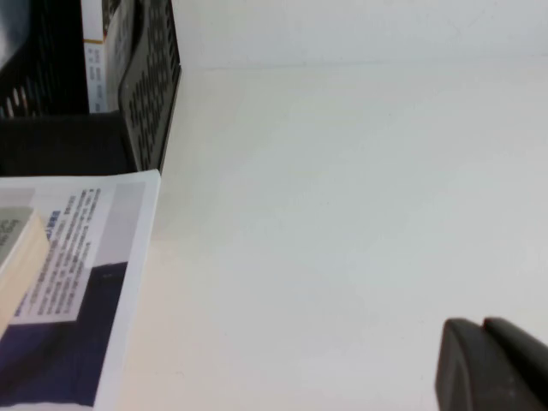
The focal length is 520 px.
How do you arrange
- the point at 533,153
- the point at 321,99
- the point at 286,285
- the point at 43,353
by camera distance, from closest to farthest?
1. the point at 43,353
2. the point at 286,285
3. the point at 533,153
4. the point at 321,99

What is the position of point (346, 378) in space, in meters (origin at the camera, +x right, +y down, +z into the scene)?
(0.041, 0.089, 0.287)

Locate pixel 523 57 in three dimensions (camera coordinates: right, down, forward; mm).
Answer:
(288, -183, 600)

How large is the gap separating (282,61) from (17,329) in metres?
0.428

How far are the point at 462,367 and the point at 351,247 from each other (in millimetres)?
268

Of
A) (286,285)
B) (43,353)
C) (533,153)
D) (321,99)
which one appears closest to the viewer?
(43,353)

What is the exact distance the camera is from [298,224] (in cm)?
38.5

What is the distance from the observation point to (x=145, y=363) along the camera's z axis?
0.295 m

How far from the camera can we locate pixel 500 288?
335mm

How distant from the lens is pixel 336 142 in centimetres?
46.9

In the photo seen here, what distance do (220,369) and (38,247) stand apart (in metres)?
0.122

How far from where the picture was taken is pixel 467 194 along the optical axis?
40.9 centimetres

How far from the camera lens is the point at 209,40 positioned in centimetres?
57.1

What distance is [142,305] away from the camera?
32.8cm

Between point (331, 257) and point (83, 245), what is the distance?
16.1 cm

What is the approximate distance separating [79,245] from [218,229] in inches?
4.19

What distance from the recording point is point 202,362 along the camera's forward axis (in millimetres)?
295

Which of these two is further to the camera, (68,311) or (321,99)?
(321,99)

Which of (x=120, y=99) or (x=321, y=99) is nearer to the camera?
(x=120, y=99)

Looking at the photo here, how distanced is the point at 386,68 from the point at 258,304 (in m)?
0.366

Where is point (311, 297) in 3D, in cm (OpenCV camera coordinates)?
(2.5, 5.1, 33.1)

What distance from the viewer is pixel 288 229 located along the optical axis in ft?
1.246

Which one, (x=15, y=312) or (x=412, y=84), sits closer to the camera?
(x=15, y=312)
